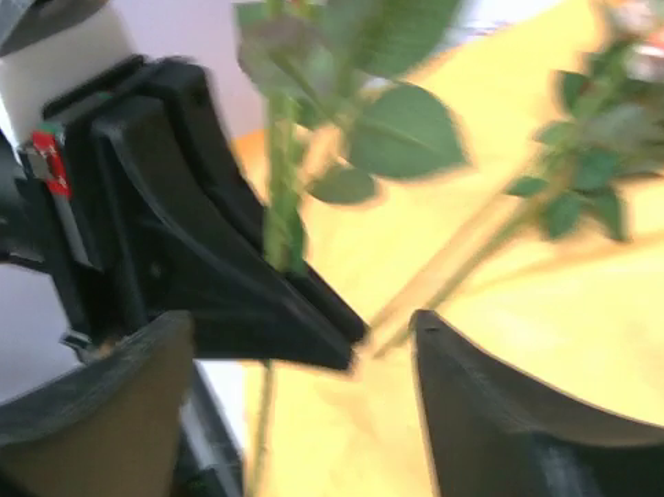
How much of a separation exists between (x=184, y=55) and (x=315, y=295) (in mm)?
456

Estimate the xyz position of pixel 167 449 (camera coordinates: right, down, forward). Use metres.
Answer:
(-0.036, 0.044, 0.117)

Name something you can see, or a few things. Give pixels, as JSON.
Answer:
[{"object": "rose stem", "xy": [281, 154]}]

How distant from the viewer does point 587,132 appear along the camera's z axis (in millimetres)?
452

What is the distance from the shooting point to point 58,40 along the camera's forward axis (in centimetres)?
15.4

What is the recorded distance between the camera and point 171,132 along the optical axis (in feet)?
0.55

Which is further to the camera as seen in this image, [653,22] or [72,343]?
[653,22]

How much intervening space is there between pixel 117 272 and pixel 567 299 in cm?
38.4

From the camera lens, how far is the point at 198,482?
0.56 m

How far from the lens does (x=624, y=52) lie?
42.4cm

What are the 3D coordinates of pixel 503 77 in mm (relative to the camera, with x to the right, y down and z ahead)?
(179, -178, 565)

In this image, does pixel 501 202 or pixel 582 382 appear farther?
pixel 501 202

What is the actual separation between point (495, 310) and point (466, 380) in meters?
0.41

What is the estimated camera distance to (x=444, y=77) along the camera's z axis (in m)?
0.60

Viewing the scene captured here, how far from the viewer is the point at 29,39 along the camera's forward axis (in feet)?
0.47

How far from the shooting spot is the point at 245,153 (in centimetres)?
67.1

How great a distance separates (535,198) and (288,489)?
355 mm

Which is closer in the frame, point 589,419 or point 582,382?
point 589,419
